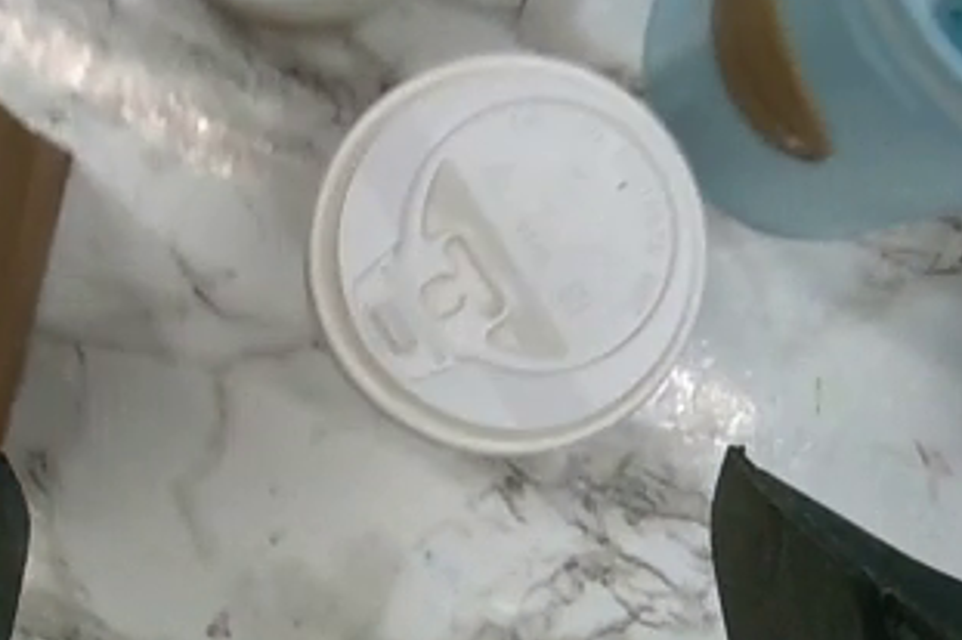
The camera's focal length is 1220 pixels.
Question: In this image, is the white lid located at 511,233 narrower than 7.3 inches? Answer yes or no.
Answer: Yes

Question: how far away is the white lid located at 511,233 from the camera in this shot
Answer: 10.4 inches

